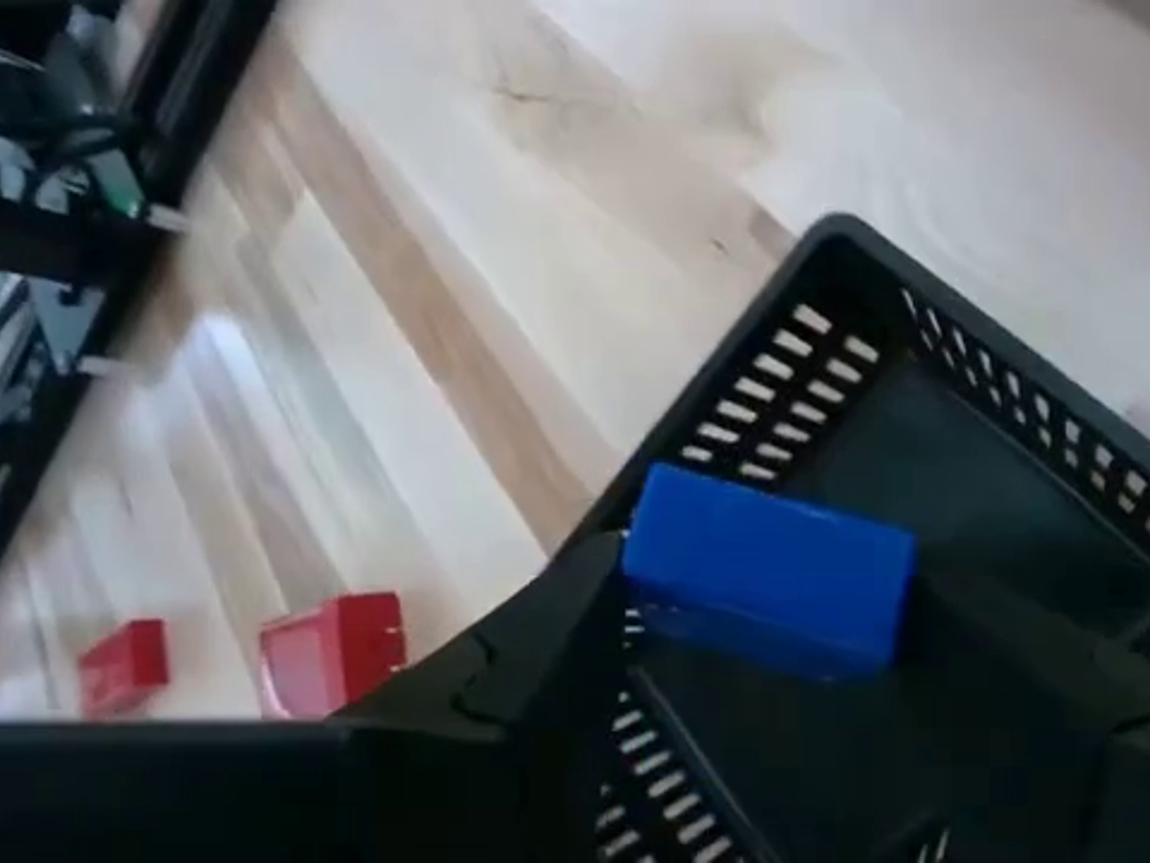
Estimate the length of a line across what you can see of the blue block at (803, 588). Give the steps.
Real span ≈ 3.4 cm
Opposite edges: (625, 540), (905, 616)
Apparent span = √((905 − 625)² + (616 − 540)²) = 290 px
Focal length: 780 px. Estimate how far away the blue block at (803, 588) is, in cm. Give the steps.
Depth = focal length × real span / apparent span = 780 × 3.4 / 290 = 9.1 cm
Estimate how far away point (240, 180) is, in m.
0.414
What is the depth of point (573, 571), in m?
0.091
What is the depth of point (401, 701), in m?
0.061
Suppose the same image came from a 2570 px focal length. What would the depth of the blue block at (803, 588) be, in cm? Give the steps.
Depth = focal length × real span / apparent span = 2570 × 3.4 / 290 = 30.1 cm
